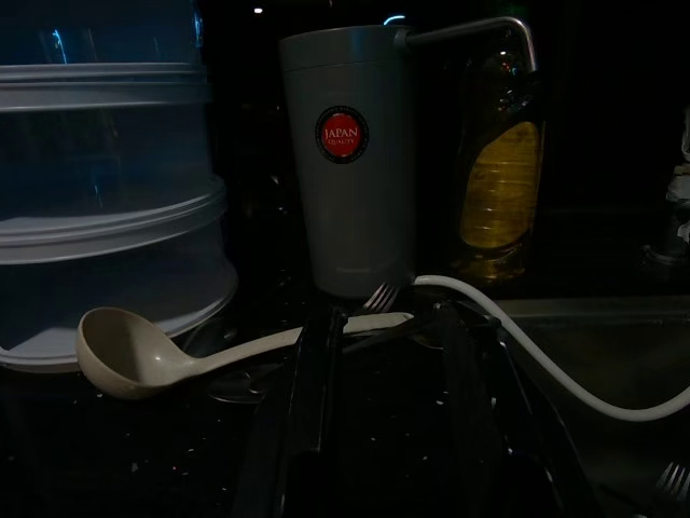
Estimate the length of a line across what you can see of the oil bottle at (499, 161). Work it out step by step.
Physical size ~ 8.4 cm
Endpoints: (457, 158), (540, 165)
Size in pixels = sqrt((540 - 457)**2 + (165 - 158)**2) = 83 px
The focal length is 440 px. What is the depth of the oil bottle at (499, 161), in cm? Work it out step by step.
Distance = focal length * physical size / size in pixels = 440 * 8.4 / 83 = 44.5 cm
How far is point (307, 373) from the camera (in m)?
0.078
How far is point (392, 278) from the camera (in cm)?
43.1
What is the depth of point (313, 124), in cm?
37.4
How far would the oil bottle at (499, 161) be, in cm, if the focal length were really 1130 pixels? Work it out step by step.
Distance = focal length * physical size / size in pixels = 1130 * 8.4 / 83 = 114.4 cm
